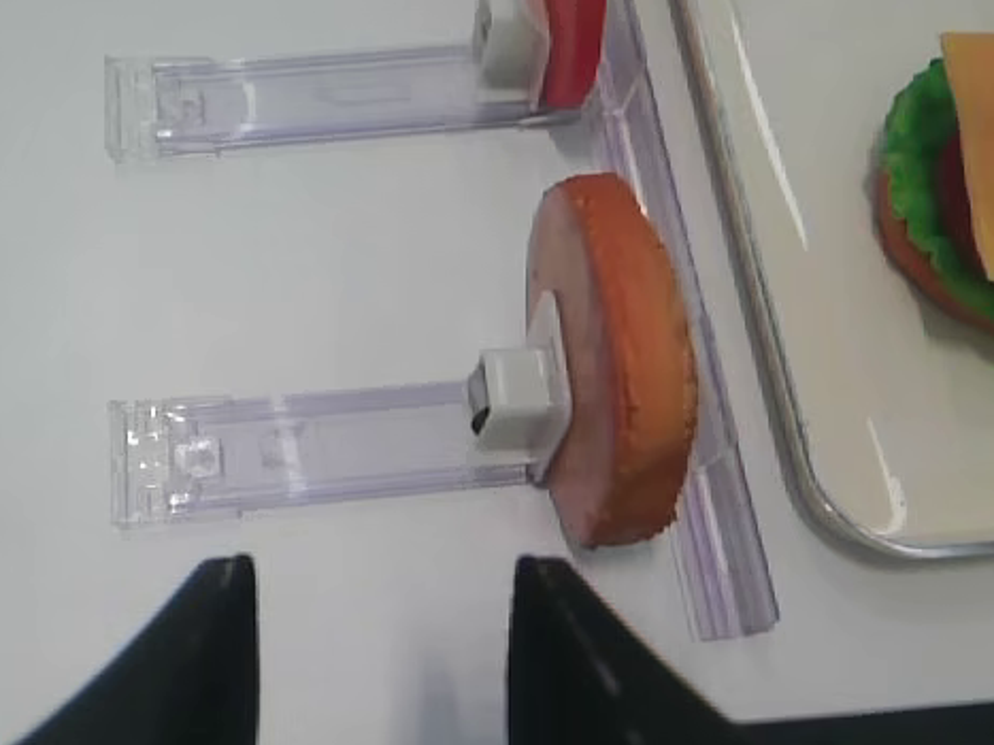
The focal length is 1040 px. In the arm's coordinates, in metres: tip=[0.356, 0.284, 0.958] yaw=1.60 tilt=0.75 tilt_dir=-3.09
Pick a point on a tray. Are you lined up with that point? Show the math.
Tray: pixel (814, 1)
Where the gripper would land, going straight down: (394, 699)
Gap right in the picture ~ 0.155 m
Gap up in the picture ~ 0.240 m
Picture right, in the arm's axes = (cos(yaw), sin(yaw)) = (cos(1.60), sin(1.60)) = (-0.029, 1.000)
Picture up, in the arm's axes = (-sin(yaw), cos(yaw)) = (-1.000, -0.029)
Move = gap right * picture right + gap up * picture up = 0.155 * (-0.029, 1.000) + 0.240 * (-1.000, -0.029) = (-0.244, 0.148) m
New position = tip + move = (0.356, 0.284) + (-0.244, 0.148) = (0.112, 0.432) m
Length of the move = sqrt((-0.244)**2 + 0.148**2) = 0.285 m
Lined up (within 0.02 m)? 0.285 >= 0.02, so no
